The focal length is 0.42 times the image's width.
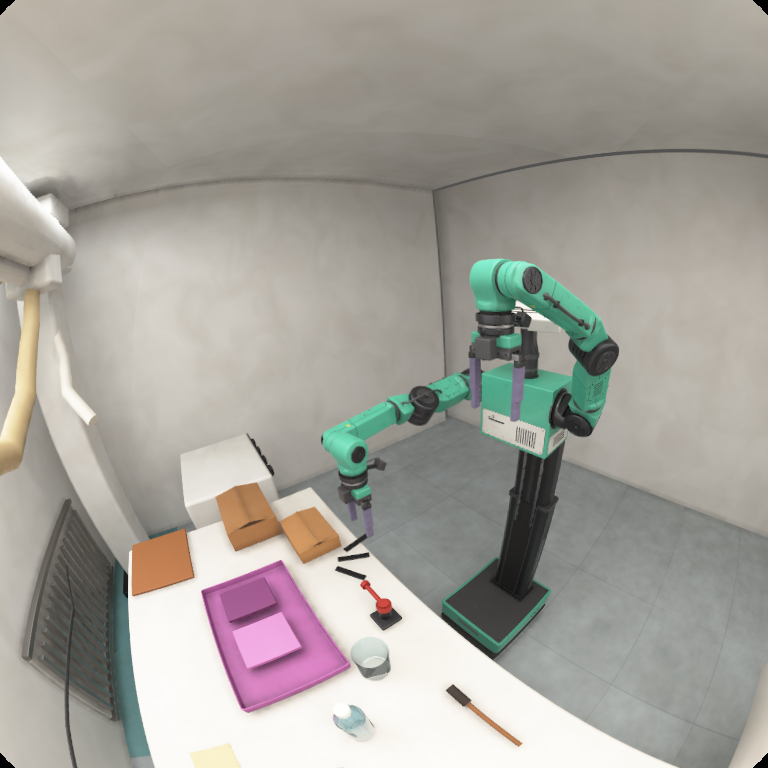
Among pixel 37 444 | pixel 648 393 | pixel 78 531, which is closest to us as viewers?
pixel 37 444

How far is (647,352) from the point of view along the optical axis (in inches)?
72.98

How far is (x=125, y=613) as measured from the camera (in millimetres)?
1265

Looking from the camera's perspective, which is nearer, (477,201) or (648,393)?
(648,393)

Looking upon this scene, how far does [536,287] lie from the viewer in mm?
413

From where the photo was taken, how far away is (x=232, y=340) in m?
2.25

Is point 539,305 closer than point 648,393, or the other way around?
point 539,305

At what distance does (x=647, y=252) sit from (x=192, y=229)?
331.8 cm

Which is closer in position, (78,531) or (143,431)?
(78,531)

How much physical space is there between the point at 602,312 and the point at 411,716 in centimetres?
270.5

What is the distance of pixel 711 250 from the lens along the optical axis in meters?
1.21

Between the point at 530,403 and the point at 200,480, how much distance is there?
5.548 ft

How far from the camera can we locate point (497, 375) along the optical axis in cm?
91.5

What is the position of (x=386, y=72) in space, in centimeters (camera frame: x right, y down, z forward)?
(1.1, -132.6, 90.9)

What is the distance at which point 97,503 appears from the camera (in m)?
1.32

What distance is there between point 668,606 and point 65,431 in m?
3.65

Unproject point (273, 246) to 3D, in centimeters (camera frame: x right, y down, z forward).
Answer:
(-86.6, -107.8, 225.9)

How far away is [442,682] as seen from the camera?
577 millimetres

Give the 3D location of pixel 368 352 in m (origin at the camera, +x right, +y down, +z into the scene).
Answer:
(-0.145, -0.295, 2.999)

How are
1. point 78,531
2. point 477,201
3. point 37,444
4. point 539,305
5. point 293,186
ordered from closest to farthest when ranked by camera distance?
1. point 539,305
2. point 37,444
3. point 78,531
4. point 293,186
5. point 477,201

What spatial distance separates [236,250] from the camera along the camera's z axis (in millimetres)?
2100

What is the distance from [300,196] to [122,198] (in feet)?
4.71

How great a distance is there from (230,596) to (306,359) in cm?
204.6
